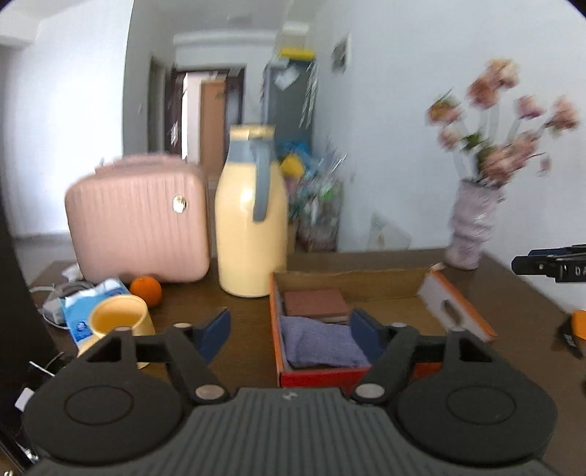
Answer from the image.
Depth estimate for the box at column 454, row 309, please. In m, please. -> ~0.424 m
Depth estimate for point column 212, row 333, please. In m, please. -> ~0.114 m
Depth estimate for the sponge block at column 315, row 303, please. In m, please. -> ~0.465 m
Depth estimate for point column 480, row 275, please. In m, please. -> ~0.642 m
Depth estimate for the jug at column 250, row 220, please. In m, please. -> ~0.461 m
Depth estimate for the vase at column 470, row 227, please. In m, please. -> ~0.621 m
